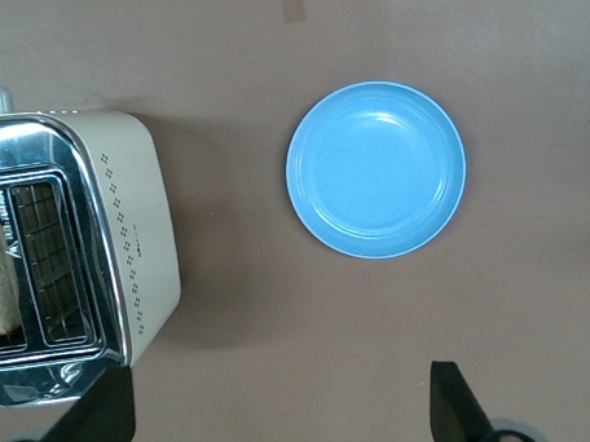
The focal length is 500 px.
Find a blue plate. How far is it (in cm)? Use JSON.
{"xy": [374, 157], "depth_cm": 57.0}
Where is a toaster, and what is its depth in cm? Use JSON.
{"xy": [70, 180], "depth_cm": 39.9}
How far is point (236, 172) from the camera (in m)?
0.58
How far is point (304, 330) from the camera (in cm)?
61.2
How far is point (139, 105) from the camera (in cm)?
57.0
